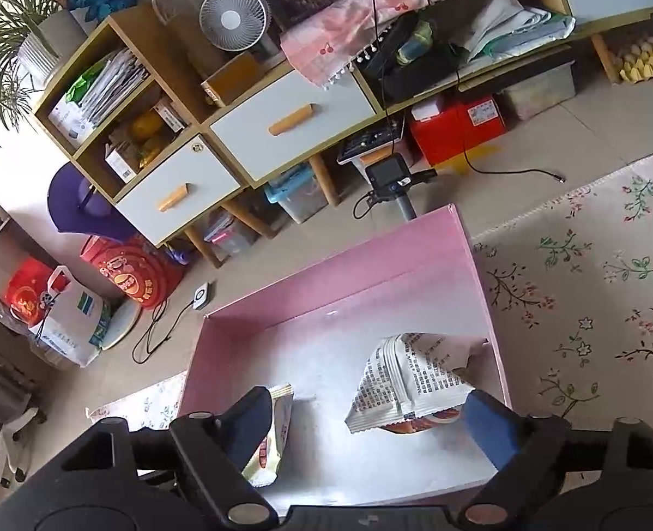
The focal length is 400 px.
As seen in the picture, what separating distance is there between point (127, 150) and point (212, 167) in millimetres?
294

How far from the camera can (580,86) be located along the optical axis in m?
0.879

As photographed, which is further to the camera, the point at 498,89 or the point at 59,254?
the point at 59,254

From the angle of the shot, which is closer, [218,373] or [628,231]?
[628,231]

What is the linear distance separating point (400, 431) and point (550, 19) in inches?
37.50

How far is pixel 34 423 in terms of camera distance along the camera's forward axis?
1576 millimetres

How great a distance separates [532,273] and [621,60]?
3.352 feet

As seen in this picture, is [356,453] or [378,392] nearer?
[378,392]

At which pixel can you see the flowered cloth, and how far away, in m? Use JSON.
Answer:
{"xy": [652, 295], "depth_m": 0.188}

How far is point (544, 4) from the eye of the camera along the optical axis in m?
0.741

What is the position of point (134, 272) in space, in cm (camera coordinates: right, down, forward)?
(-67.2, 1.5, 130.9)

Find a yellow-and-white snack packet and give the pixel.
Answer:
(273, 437)

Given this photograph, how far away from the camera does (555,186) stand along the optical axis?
0.724 m

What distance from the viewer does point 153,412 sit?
0.406 m

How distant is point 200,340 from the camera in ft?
1.166

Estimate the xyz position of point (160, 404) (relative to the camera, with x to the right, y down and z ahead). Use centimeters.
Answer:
(-18.8, 14.9, 40.6)

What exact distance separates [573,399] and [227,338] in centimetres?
30.2

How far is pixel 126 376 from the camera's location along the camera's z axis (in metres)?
1.229

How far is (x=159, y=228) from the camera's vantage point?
1127 millimetres

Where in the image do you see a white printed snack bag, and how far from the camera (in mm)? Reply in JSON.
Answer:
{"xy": [407, 377], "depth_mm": 200}

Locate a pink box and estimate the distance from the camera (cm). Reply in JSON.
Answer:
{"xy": [347, 273], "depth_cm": 32.6}
